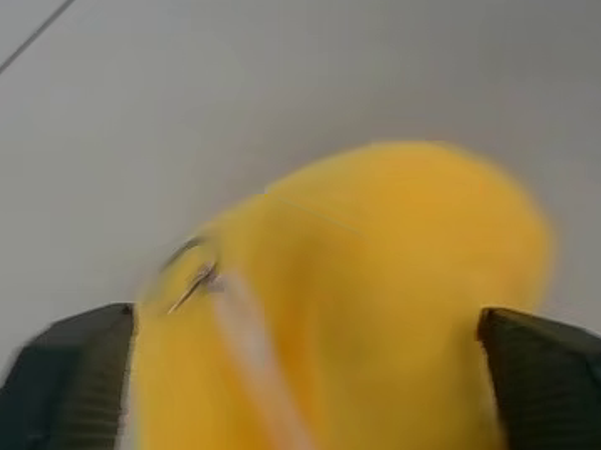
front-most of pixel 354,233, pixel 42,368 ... pixel 42,368
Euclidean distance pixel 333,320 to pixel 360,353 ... 0.007 m
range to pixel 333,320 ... 0.106 m
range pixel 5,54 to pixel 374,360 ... 0.189 m
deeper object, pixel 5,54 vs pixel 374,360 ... pixel 5,54
